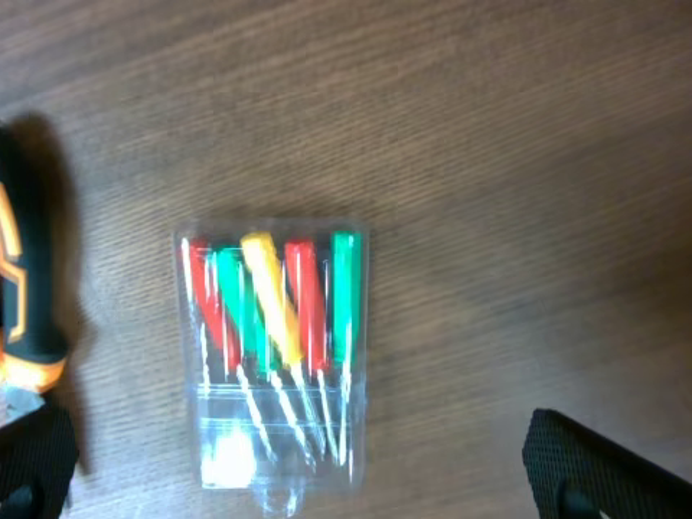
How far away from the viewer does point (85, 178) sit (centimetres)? about 17.4 cm
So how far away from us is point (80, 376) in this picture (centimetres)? about 19.1 cm
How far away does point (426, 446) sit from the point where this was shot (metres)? about 0.210 m
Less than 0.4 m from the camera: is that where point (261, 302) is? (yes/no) yes
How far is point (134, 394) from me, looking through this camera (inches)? about 7.7 in
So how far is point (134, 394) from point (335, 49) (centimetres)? about 16.3 cm
